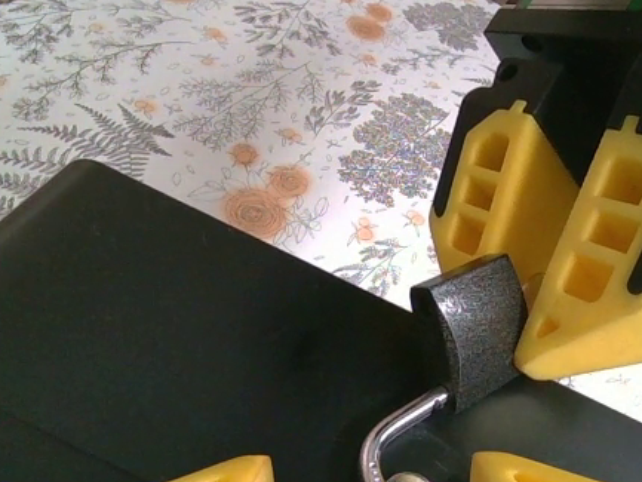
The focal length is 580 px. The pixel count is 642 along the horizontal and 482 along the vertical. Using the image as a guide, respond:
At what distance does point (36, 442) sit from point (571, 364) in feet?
0.388

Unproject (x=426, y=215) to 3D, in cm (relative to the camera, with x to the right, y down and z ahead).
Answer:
(8.0, -1.9, 43.8)

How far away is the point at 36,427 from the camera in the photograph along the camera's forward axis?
11.5 centimetres

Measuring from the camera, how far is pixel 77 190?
0.494 feet

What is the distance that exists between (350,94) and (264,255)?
1.253 feet

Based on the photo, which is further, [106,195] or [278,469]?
[106,195]

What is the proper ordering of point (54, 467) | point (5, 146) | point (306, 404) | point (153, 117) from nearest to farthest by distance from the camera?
point (54, 467) < point (306, 404) < point (5, 146) < point (153, 117)

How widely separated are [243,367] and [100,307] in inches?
1.38

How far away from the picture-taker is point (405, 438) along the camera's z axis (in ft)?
0.428

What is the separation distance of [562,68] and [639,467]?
105mm

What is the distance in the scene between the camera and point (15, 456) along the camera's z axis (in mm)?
112

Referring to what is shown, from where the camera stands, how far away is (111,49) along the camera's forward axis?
0.469 metres

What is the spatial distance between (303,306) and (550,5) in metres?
0.105

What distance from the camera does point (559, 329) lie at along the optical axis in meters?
0.131

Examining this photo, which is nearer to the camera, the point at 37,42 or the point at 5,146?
the point at 5,146

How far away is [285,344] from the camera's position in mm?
139

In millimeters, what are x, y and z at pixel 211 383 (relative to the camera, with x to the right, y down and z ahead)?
(-24, 32, 129)

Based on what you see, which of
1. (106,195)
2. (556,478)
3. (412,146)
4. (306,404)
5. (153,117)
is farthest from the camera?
(412,146)

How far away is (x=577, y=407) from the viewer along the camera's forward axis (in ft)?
0.479

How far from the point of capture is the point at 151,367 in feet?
0.420

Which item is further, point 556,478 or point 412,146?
point 412,146

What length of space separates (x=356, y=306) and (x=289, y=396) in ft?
0.104

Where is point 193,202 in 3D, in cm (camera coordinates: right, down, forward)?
(-8.4, -2.5, 39.1)
